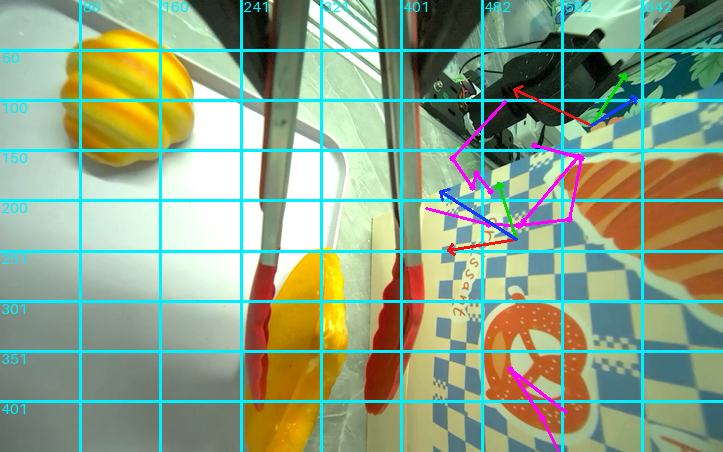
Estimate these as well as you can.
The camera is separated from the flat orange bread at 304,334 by 163 mm.
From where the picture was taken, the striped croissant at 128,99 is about 156 mm away.
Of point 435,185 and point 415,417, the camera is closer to point 415,417.
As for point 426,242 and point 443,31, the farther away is point 426,242.
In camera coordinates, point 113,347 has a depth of 163 mm.
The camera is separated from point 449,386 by 152 mm.
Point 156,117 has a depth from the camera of 167 mm.
